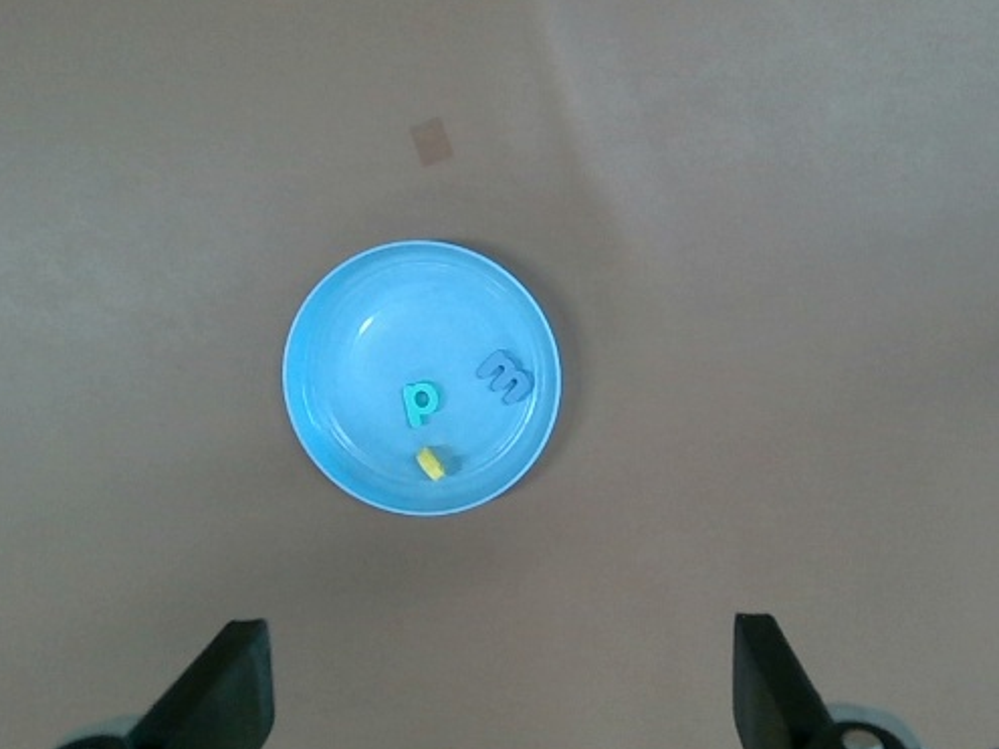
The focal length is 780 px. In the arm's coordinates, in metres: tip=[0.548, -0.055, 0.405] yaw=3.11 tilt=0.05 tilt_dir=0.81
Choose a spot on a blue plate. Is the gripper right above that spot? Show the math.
Blue plate: at (360, 346)
Going straight down, the gripper lands at: (560, 354)
Error right in the image ≈ -0.147 m
Error up in the image ≈ 0.005 m
Image right, in the arm's axes = (cos(yaw), sin(yaw)) = (cos(3.11), sin(3.11)) = (-1.000, 0.032)
Image up, in the arm's axes = (-sin(yaw), cos(yaw)) = (-0.032, -1.000)
Move = error right × image right + error up × image up = -0.147 × (-1.000, 0.032) + 0.005 × (-0.032, -1.000) = (0.147, -0.010) m
Target = tip + move = (0.548, -0.055) + (0.147, -0.010) = (0.695, -0.065) m
Length of the move = √(0.147² + (-0.010)²) = 0.147 m
Lined up (within 0.02 m)? 0.147 ≥ 0.02, so no
